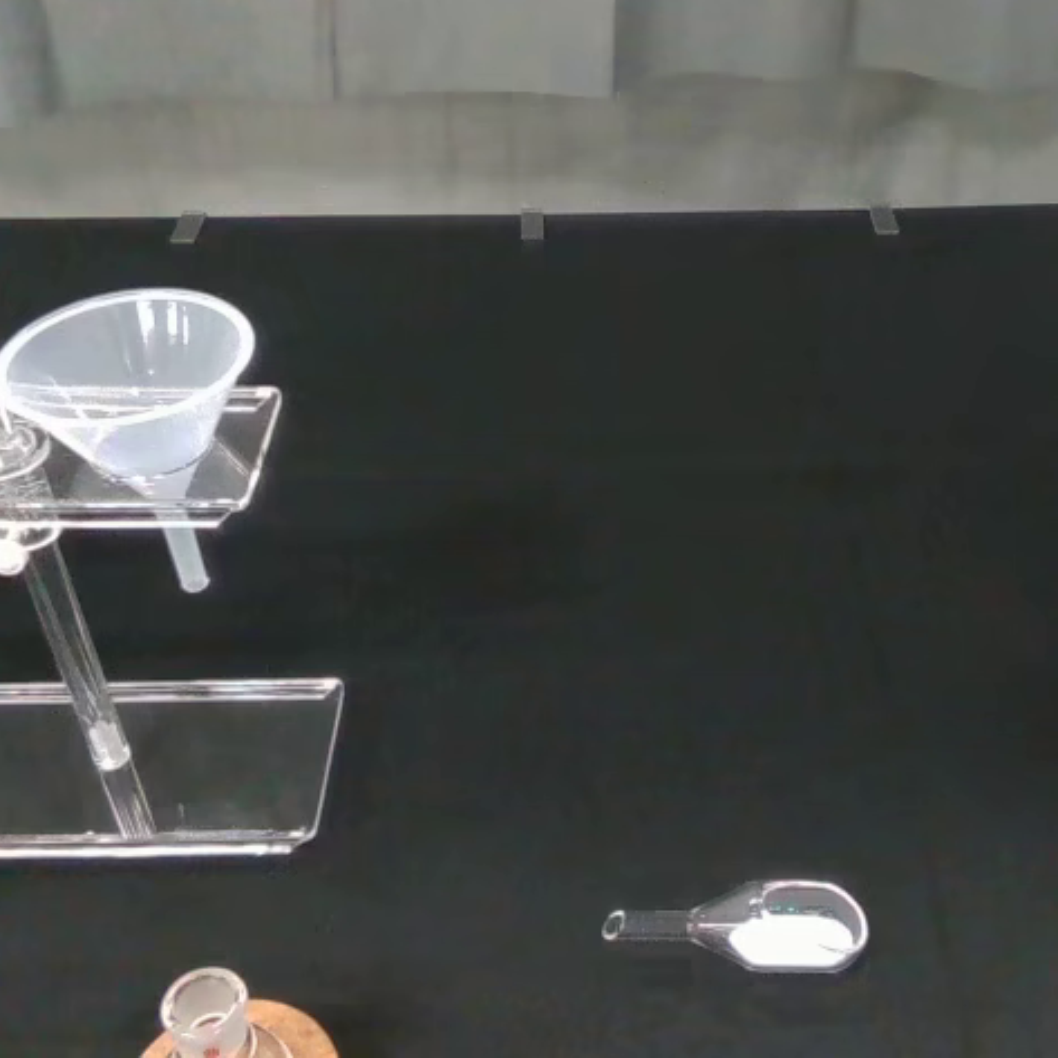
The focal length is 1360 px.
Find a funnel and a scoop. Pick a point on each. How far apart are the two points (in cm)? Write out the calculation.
Funnel: at (130, 383), depth ≈ 51.6 cm
Scoop: at (766, 927), depth ≈ 56.0 cm
Gap in the image plane ≈ 32.6 cm
Depth gap = 56.0 − 51.6 = 4.4 cm
Straight-line distance = √(gap in the image plane² + depth gap²) = √(32.6² + 4.4²) = 32.9 cm
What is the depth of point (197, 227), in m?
1.024
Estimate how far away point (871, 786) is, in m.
0.624
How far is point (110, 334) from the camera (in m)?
0.512
